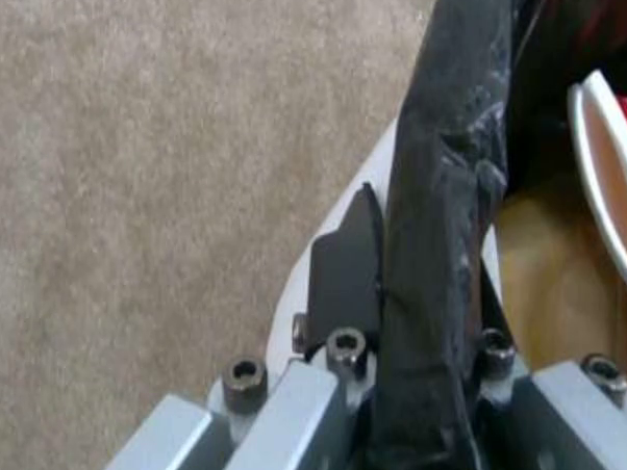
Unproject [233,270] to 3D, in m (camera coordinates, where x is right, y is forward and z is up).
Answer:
(-0.073, 0.471, -0.025)

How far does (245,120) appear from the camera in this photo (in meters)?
0.525

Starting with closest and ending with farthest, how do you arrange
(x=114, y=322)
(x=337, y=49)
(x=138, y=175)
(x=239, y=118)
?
1. (x=114, y=322)
2. (x=138, y=175)
3. (x=239, y=118)
4. (x=337, y=49)

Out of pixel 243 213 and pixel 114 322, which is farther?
pixel 243 213

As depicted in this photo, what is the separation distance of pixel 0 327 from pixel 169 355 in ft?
0.411

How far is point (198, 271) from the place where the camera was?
46.0 centimetres

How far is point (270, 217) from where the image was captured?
49.9 cm

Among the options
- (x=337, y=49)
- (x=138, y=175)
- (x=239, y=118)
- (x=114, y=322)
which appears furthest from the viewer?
(x=337, y=49)

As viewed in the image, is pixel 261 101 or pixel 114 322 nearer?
pixel 114 322

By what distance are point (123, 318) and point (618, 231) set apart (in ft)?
1.227

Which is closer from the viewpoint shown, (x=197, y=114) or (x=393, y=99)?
(x=197, y=114)

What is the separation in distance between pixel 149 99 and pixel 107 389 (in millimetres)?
210

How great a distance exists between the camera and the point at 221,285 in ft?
1.518

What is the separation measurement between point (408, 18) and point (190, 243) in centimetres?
37.1

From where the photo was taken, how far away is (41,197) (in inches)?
17.22

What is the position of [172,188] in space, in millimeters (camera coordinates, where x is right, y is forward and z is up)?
(-130, 476, 32)

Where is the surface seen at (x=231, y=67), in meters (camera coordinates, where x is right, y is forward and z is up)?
(-0.086, 0.539, 0.133)

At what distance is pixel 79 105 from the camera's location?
1.552ft

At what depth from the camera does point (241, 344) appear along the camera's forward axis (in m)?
0.452

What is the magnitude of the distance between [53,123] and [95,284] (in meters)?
0.121

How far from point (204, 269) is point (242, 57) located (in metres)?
0.188

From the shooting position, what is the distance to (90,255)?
17.13 inches

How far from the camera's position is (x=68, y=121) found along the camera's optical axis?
0.466 metres
